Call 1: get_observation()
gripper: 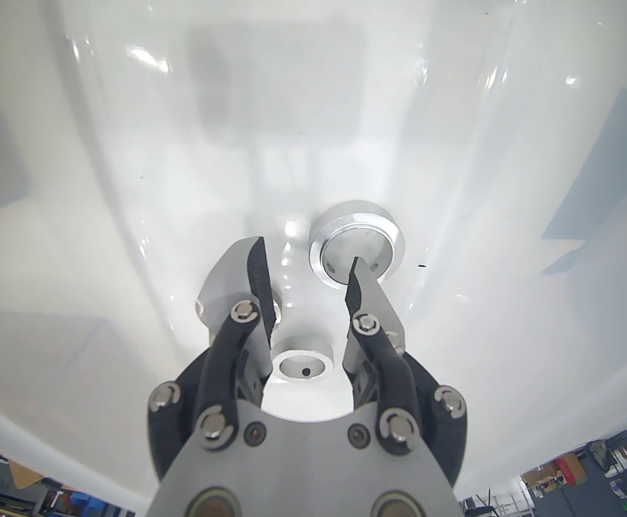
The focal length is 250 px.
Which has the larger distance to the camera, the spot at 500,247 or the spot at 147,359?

the spot at 147,359

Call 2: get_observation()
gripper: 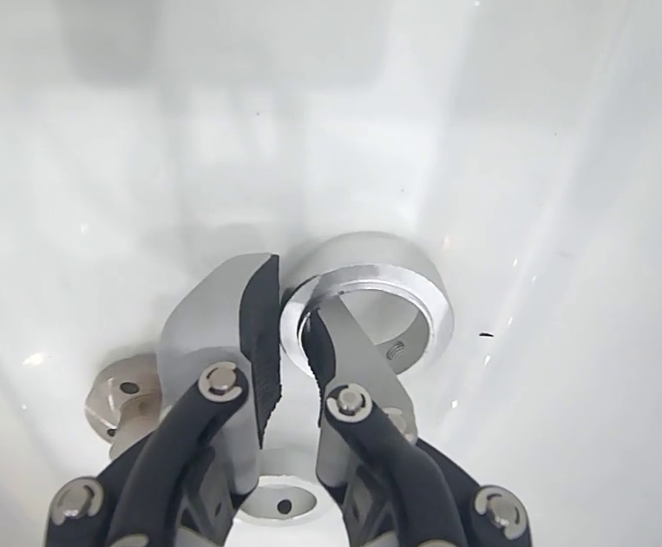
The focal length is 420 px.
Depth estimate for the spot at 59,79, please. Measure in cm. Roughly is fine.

9 centimeters

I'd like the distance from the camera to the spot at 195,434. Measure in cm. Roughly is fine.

7 centimeters

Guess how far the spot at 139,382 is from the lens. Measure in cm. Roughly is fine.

13 centimeters

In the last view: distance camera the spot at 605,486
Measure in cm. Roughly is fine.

23 centimeters

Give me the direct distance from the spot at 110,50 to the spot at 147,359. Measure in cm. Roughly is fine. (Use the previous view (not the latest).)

22 centimeters

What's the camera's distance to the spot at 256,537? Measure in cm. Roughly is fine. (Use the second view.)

22 centimeters

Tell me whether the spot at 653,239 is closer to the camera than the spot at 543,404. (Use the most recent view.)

yep

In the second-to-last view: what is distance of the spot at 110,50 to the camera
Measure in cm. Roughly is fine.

9 centimeters

